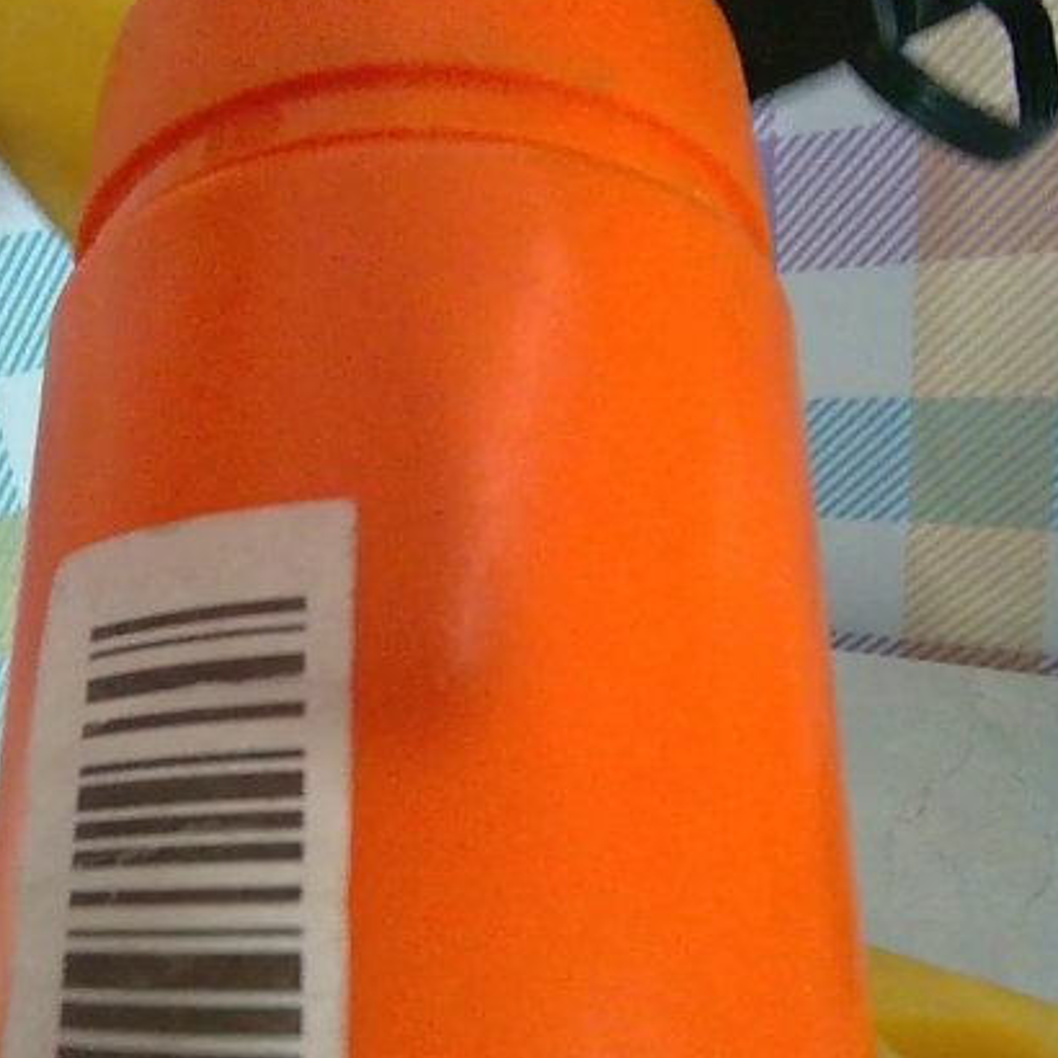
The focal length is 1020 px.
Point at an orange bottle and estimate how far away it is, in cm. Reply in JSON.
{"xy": [419, 834], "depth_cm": 5.1}
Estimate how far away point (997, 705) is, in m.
0.601
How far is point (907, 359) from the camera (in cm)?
67.2
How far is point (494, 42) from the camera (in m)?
0.064
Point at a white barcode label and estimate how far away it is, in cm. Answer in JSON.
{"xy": [174, 1054], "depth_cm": 5.0}
